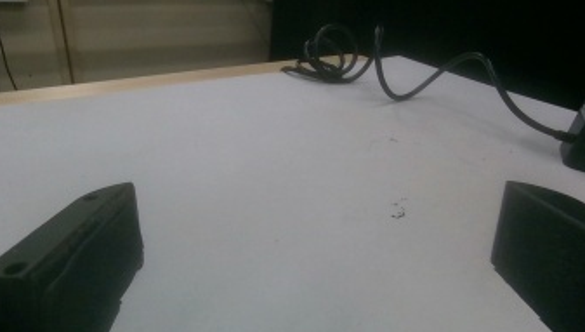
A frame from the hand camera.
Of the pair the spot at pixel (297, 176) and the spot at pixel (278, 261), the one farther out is the spot at pixel (297, 176).
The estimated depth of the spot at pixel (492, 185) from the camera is 33.1cm.
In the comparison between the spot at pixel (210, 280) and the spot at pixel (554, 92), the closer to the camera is the spot at pixel (210, 280).
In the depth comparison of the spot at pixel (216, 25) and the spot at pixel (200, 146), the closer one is the spot at pixel (200, 146).
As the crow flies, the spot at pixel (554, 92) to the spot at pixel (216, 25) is 129.6cm.
